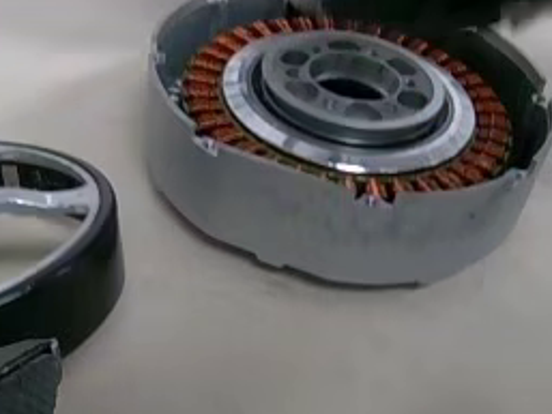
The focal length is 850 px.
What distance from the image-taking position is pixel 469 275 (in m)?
0.201

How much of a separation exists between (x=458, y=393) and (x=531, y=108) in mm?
81

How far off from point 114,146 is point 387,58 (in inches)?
2.81

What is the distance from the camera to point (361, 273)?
182 millimetres

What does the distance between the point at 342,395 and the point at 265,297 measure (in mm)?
29

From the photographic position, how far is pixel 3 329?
134mm

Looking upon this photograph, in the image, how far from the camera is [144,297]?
0.583 feet

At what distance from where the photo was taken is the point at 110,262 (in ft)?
0.511

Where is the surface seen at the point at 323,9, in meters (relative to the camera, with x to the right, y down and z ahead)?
(0.009, -0.037, 0.166)

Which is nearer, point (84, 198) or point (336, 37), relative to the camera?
point (84, 198)

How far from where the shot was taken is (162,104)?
0.620ft

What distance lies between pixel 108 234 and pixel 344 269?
0.053 meters

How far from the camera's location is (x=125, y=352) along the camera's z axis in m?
0.166

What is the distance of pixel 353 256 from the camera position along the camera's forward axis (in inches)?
7.06

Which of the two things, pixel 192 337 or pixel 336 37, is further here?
pixel 336 37

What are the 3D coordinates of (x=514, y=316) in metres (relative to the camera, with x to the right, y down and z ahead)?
(0.055, 0.025, 0.195)

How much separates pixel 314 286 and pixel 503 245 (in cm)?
5.3

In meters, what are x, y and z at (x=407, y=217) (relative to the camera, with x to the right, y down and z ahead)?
(0.026, 0.002, 0.173)

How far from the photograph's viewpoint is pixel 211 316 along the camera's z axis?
0.583ft

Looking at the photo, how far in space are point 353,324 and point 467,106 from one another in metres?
0.066
